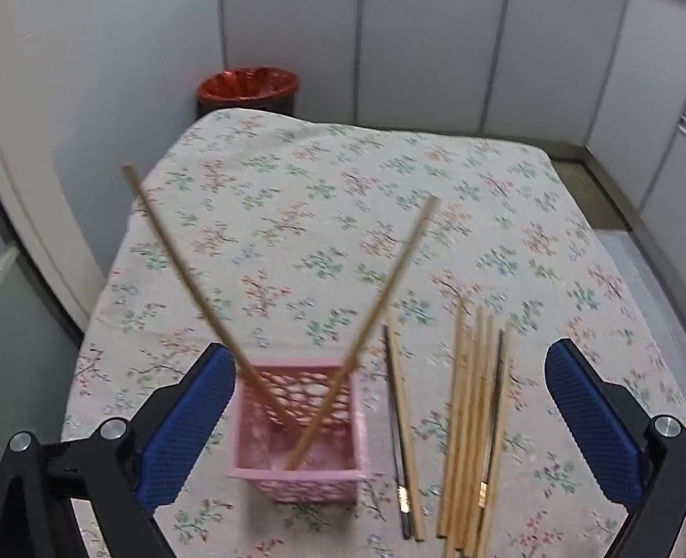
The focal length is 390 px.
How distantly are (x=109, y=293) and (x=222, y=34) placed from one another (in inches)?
35.47

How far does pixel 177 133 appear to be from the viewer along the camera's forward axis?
793 mm

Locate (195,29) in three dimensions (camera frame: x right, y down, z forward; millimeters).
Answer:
(-388, -596, 762)

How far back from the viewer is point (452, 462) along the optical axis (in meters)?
0.274

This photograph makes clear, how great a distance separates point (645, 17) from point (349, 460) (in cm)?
123.9

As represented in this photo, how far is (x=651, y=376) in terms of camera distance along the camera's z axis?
0.298 metres

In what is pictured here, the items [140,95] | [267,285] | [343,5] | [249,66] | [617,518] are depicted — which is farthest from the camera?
[249,66]

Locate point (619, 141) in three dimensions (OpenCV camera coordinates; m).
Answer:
(0.830, -0.401, 0.894)

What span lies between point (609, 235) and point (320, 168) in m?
0.874

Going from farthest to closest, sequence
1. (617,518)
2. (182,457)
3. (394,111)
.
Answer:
(394,111)
(617,518)
(182,457)

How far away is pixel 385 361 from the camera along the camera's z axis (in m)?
0.345

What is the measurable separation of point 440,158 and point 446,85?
1.983 feet

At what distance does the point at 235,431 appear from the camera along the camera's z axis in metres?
0.201

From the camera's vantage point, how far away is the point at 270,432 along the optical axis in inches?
11.17

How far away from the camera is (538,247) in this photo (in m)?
0.435

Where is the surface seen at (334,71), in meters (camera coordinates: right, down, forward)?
(-0.036, -0.590, 0.998)

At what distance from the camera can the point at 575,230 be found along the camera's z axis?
455 millimetres

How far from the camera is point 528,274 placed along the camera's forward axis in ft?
1.337

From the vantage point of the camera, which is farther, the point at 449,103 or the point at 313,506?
the point at 449,103

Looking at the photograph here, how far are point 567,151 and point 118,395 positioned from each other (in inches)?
54.74

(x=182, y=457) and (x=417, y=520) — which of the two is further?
(x=417, y=520)

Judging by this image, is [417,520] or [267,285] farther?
[267,285]

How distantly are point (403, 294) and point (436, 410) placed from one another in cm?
13.0
